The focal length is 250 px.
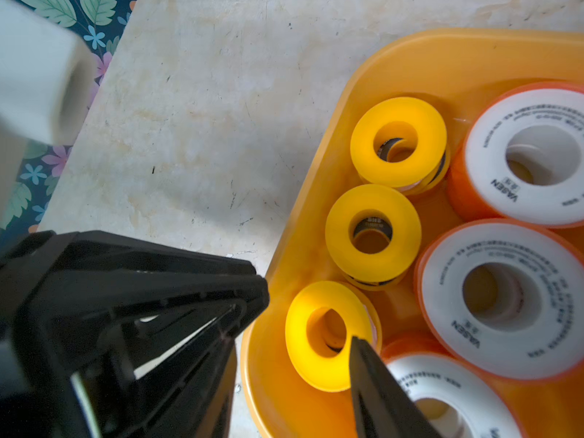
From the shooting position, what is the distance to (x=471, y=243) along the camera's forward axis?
0.130 metres

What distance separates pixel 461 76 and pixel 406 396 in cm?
17.8

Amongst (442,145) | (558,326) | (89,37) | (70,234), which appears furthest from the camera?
(89,37)

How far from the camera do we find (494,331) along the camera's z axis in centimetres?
12.4

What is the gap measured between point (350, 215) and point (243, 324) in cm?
8.5

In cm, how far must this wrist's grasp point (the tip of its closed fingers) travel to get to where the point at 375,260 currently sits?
7.6

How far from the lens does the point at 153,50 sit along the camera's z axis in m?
0.356

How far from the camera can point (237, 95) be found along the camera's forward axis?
27.8 cm

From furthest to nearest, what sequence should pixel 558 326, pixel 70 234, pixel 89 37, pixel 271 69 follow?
pixel 89 37 → pixel 271 69 → pixel 558 326 → pixel 70 234

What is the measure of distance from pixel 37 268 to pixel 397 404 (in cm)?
10.4

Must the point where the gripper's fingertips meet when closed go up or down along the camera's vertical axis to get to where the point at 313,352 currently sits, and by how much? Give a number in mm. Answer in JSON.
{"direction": "down", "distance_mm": 24}

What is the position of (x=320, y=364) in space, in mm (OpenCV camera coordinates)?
(16, 78, 143)

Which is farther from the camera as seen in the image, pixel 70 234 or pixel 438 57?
pixel 438 57

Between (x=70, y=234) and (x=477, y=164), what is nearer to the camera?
(x=70, y=234)

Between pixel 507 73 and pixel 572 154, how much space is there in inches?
2.30

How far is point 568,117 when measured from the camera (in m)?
0.129

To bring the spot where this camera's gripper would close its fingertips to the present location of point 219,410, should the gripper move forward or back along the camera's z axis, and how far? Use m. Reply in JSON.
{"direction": "back", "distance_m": 0.019}

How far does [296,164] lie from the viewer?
23.6 cm

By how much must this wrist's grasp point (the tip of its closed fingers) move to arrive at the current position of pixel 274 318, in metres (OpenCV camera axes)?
(-0.008, 0.009, 0.058)

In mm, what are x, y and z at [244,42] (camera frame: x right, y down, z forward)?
(-58, -199, 290)

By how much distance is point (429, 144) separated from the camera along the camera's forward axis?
15.1 cm

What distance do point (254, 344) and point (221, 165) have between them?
0.185m

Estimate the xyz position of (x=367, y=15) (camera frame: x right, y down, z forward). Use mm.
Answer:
(73, -184, 237)

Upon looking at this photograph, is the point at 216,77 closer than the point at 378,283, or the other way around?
the point at 378,283

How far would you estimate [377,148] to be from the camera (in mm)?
167

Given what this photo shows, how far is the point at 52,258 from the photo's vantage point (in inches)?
2.84

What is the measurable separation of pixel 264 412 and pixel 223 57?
338 millimetres
